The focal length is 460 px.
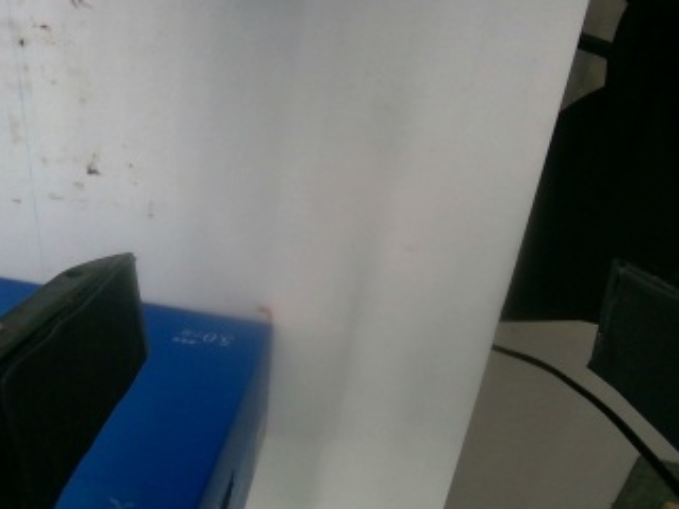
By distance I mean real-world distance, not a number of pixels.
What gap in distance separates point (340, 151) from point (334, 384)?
0.16 metres

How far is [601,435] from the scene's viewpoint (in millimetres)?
1132

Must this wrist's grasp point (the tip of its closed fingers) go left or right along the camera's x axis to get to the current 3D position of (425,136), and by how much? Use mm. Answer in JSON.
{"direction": "right", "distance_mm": 41}

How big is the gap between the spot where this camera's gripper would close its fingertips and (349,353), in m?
0.20

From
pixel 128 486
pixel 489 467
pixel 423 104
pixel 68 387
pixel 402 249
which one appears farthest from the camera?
pixel 489 467

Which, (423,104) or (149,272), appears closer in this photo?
(423,104)

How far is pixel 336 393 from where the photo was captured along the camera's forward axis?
0.32 metres

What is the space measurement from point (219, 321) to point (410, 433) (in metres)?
0.15

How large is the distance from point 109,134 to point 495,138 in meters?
0.22

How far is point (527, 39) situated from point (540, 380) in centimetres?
101.3

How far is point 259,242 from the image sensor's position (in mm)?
281

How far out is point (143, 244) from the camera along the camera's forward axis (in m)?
0.29

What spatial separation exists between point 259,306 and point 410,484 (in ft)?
0.58

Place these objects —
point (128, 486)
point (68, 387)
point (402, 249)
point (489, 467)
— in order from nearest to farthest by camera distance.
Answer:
point (68, 387)
point (128, 486)
point (402, 249)
point (489, 467)

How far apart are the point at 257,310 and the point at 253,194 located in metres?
0.08

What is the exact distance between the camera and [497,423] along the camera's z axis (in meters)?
1.13

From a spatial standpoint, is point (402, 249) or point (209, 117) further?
point (402, 249)

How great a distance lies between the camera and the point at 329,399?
12.54 inches

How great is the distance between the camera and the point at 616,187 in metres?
0.37

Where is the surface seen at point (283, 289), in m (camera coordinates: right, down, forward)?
(-0.036, 0.022, 0.291)

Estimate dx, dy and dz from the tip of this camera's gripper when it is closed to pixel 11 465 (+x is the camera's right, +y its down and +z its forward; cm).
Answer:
(-4.7, 1.9, -5.7)

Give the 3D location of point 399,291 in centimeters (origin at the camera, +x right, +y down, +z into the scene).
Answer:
(3.7, 2.3, 28.6)

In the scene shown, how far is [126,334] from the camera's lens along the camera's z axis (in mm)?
84

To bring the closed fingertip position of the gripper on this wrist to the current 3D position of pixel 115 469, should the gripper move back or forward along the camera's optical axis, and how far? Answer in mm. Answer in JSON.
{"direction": "forward", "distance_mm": 66}

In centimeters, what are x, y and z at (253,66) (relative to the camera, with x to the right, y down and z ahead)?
(-4.6, -10.1, 24.5)

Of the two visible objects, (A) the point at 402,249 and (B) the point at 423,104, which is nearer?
(B) the point at 423,104

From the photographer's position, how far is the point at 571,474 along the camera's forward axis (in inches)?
46.32
